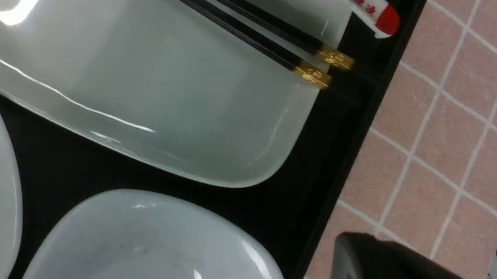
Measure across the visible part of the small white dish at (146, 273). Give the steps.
Physical span ≈ 11.4 cm
Edge pixels: (29, 266), (277, 266)
Span in pixels = 277 - 29 = 248 px
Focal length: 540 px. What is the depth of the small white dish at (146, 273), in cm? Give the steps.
Depth = focal length · physical span / span in pixels = 540 · 11.4 / 248 = 24.8 cm
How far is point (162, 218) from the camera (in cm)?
25.5
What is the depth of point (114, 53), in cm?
27.6
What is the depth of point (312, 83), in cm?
28.0
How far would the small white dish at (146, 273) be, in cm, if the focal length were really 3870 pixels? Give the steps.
Depth = focal length · physical span / span in pixels = 3870 · 11.4 / 248 = 177.9 cm
